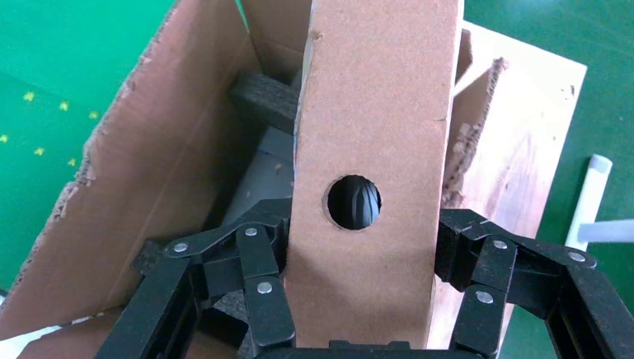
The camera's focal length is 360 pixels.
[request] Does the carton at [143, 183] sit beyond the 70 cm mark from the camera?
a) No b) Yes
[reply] a) No
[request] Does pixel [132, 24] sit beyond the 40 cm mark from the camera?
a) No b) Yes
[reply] b) Yes
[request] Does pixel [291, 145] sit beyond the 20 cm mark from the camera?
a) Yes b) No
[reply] a) Yes
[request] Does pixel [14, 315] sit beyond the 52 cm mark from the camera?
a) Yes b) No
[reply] b) No
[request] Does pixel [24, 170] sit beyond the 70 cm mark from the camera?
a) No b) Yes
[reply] a) No
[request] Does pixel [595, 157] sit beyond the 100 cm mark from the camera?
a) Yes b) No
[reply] b) No
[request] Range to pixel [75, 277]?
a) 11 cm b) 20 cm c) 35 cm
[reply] c) 35 cm
